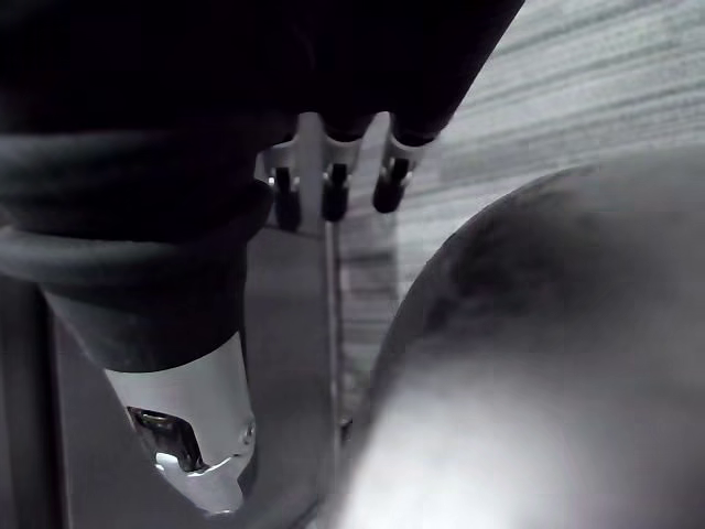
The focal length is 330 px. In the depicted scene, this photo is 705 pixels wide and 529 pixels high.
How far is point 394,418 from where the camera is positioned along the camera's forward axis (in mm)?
69

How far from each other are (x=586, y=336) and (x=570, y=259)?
2.0cm

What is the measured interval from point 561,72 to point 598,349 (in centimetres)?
59.4

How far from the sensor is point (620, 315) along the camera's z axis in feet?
0.213

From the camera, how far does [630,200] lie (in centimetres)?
8.2

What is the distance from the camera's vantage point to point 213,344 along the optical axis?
0.066 metres

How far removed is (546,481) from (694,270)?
53 millimetres

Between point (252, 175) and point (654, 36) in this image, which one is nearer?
point (252, 175)

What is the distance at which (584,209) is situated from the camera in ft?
0.272

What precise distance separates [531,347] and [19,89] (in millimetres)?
88

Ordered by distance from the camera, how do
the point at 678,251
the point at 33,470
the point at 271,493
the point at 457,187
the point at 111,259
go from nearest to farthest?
1. the point at 111,259
2. the point at 678,251
3. the point at 33,470
4. the point at 271,493
5. the point at 457,187

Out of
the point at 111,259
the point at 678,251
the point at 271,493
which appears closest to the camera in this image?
the point at 111,259

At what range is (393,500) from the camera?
0.201 ft

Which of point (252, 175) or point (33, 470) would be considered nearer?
point (252, 175)

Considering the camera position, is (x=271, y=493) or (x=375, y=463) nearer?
(x=375, y=463)

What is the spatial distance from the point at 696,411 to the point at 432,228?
0.571 m

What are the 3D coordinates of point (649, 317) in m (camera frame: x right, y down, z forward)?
(0.059, 0.008, 0.063)

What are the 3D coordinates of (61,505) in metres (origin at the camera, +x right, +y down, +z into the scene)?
(-0.190, 0.154, 0.220)

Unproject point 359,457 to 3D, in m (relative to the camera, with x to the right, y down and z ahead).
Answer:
(0.004, 0.038, 0.070)

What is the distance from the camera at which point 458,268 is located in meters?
0.088

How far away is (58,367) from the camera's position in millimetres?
224

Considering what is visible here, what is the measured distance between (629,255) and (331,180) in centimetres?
9.7

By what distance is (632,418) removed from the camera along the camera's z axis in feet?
0.177
